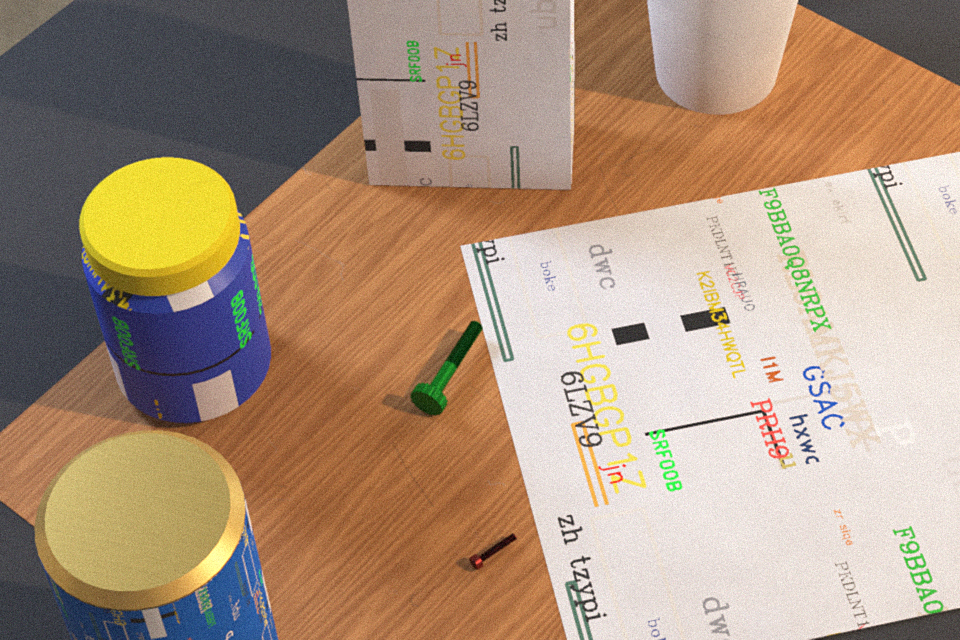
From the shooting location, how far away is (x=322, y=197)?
0.88m

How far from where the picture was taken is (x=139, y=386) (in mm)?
793

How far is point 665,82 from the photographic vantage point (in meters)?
0.90

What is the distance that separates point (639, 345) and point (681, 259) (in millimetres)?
48

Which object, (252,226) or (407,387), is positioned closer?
(407,387)

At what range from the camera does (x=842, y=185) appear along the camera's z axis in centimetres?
87.5

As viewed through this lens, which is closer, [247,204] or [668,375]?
[668,375]

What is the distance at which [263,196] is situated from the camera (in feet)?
2.90

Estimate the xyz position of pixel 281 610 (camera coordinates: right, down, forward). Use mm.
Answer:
(-73, 107, 760)

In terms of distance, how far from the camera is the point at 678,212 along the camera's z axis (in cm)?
86.9

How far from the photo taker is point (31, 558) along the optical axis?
2.553ft

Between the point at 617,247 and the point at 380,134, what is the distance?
0.358ft

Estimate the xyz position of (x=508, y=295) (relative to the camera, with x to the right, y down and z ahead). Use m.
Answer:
(0.012, -0.010, 0.845)

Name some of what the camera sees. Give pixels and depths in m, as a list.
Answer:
- jar [175, 289]: 0.745 m

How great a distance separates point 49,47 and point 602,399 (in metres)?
0.32

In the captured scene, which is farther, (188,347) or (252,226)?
(252,226)

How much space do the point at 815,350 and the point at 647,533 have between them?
0.11m

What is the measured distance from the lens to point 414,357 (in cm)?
82.8
